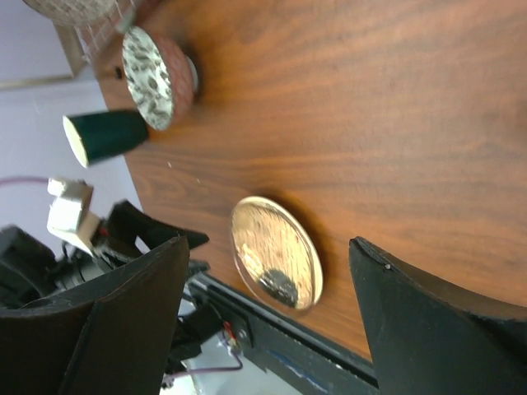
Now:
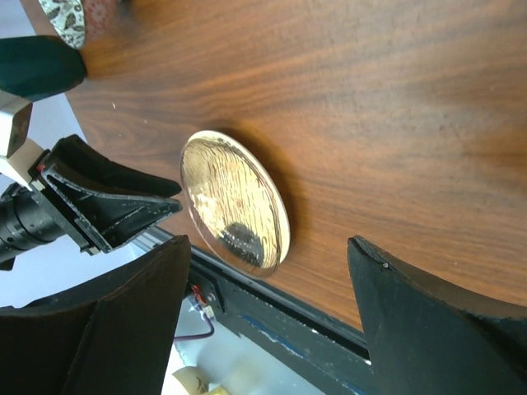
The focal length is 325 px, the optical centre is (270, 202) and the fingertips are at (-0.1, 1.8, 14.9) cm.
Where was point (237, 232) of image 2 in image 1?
[275, 277]
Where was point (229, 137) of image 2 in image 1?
[275, 202]
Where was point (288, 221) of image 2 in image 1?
[322, 271]
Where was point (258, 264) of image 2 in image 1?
[292, 305]
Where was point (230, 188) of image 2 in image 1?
[271, 241]
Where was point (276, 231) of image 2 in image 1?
[310, 278]
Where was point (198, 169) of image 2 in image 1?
[244, 224]
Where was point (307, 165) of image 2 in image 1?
[339, 230]
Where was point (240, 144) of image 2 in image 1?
[284, 209]
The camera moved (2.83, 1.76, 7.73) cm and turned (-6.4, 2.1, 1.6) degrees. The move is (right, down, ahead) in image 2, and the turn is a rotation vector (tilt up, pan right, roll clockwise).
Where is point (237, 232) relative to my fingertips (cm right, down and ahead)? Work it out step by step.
Same point in image 1: (275, 277)
Lens distortion: small
Corrected for the turn = (275, 277) rotated by (6.4, -2.1, -1.6) degrees = (265, 240)
Shift in x = 265 - 237 = 28 px
Pixels from centre = 265 - 270 = -5 px
Depth = (focal length · move right - pixels from centre · move ahead) / shift = (325 · 2.83 - (-5) · 7.73) / 28 = (919.75 - (-38.65)) / 28 = 958.4 / 28 = 34.2 cm
Right of the camera = (x - centre x) · depth / focal length = (237 - 270) · 34.2 / 325 = -3.5 cm
Down from the camera = (y - centre y) · depth / focal length = (232 - 202) · 34.2 / 325 = 3.2 cm
Offset = (right, down, depth) - fingertips = (-3.5, 3.2, 34.2) - (-0.1, 1.8, 14.9) = (-3.4, 1.4, 19.3) cm
Is that point where the fingertips would close? no
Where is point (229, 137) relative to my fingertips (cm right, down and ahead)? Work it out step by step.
Same point in image 1: (275, 202)
Lens distortion: small
Corrected for the turn = (275, 202) rotated by (6.4, -2.1, -1.6) degrees = (263, 166)
Shift in x = 263 - 229 = 34 px
Pixels from centre = 263 - 270 = -7 px
Depth = (focal length · move right - pixels from centre · move ahead) / shift = (325 · 2.83 - (-7) · 7.73) / 34 = (919.75 - (-54.11)) / 34 = 973.86 / 34 = 28.6 cm
Right of the camera = (x - centre x) · depth / focal length = (229 - 270) · 28.6 / 325 = -3.6 cm
Down from the camera = (y - centre y) · depth / focal length = (137 - 202) · 28.6 / 325 = -5.7 cm
Offset = (right, down, depth) - fingertips = (-3.6, -5.7, 28.6) - (-0.1, 1.8, 14.9) = (-3.5, -7.5, 13.7) cm
Is that point where the fingertips would close? no
